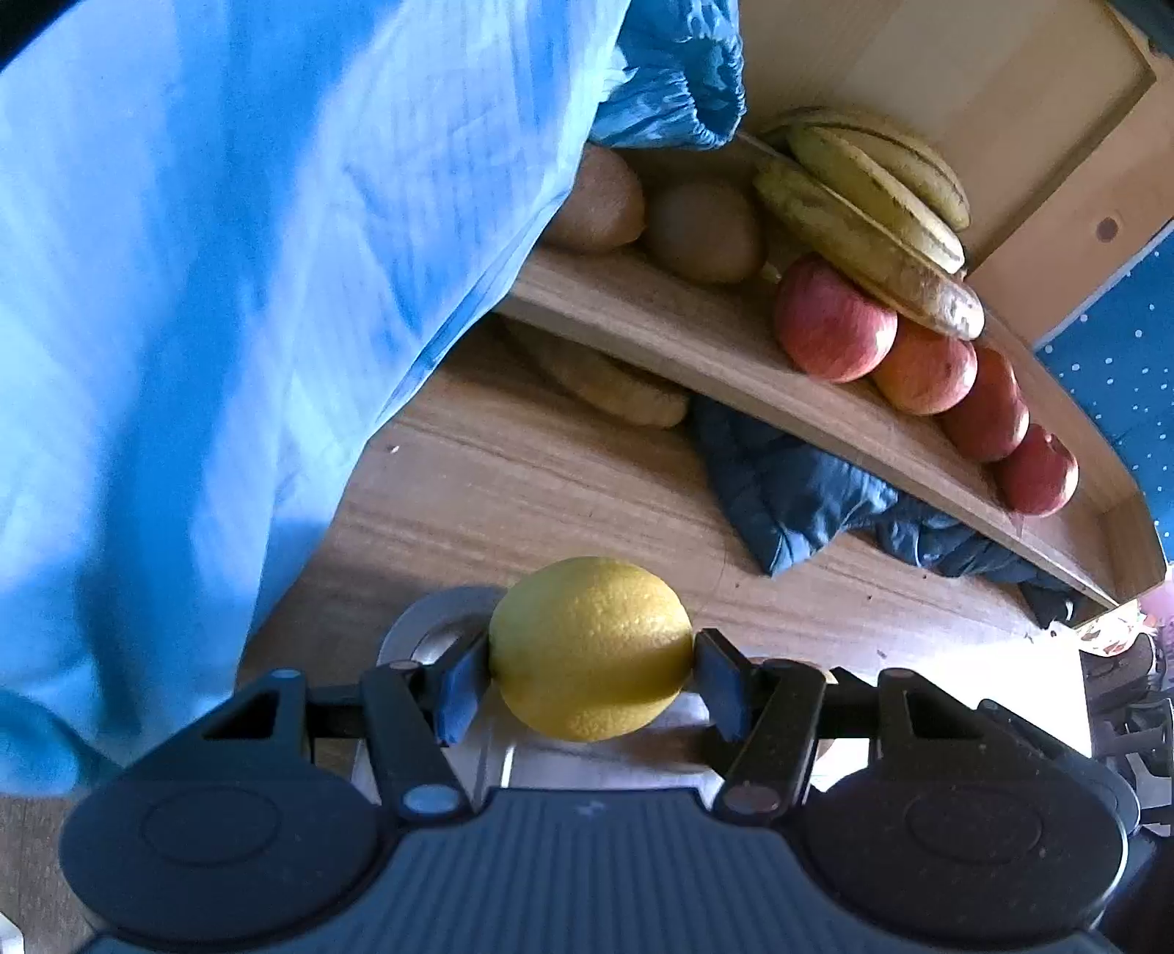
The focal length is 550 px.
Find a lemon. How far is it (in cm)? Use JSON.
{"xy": [593, 637], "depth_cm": 13.3}
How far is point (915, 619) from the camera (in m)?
0.302
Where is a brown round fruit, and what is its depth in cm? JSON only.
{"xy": [703, 233], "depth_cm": 21.5}
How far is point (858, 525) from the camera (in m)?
0.298
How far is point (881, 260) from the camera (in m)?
0.185
